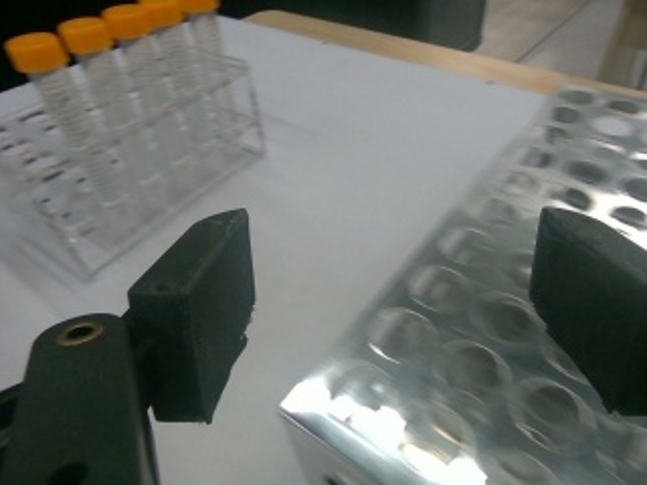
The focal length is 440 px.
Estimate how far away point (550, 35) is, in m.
2.287
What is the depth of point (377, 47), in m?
0.532
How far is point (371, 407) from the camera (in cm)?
12.3
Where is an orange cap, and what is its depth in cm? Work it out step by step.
Position in the image: (35, 51)
Edge pixels: (30, 32), (41, 71)
Size in the image = sqrt((41 - 30)^2 + (71 - 32)^2) = 41 px
Real size ≈ 2.0 cm
Depth = focal length * real size / size in the image = 440 * 2.0 / 41 = 21.5 cm
